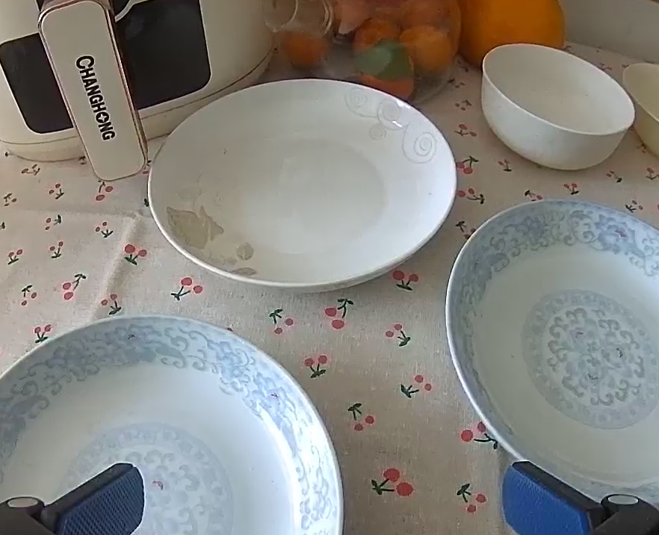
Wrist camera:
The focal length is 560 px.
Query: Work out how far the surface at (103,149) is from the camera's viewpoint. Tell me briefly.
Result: The depth is 28.3 centimetres.
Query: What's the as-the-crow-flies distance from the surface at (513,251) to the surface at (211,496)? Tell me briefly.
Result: Somewhere around 19.5 centimetres.
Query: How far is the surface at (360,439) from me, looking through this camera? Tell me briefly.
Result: The surface at (360,439) sits about 23.3 centimetres away.
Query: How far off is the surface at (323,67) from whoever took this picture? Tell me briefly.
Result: 36.5 centimetres.
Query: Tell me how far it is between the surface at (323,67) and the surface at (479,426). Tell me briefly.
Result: About 25.5 centimetres.
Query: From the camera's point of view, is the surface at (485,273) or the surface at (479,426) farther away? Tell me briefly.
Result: The surface at (485,273) is further away.
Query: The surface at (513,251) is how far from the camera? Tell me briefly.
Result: The depth is 28.6 centimetres.
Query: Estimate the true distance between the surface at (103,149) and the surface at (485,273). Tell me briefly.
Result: Straight line: 21.3 centimetres.
